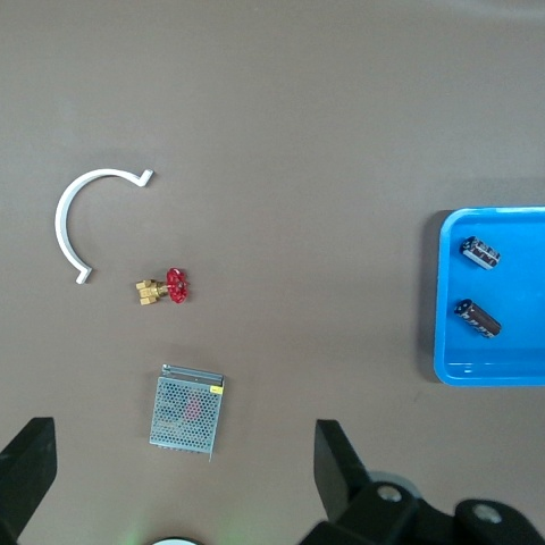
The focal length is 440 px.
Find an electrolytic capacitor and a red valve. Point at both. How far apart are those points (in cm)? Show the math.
Electrolytic capacitor: at (467, 309), depth ~ 63.7 cm
Red valve: at (177, 284), depth ~ 63.8 cm
Offset across the image ~ 42.3 cm
Depth offset = 63.8 - 63.7 = 0.1 cm
Straight-line distance = sqrt(offset across the image**2 + depth offset**2) = sqrt(42.3**2 + 0.1**2) = 42.3 cm
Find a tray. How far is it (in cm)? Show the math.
Position in the image: (525, 292)
Edges: (502, 208), (502, 385)
Span in the image = 385 - 208 = 177 px
Physical span ~ 26.0 cm
Depth = focal length * physical span / span in the image = 440 * 26.0 / 177 = 64.6 cm
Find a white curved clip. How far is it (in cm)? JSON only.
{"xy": [61, 215], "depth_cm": 65.2}
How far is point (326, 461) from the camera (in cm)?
13.5
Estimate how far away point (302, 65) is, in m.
0.630
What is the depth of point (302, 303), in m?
0.676
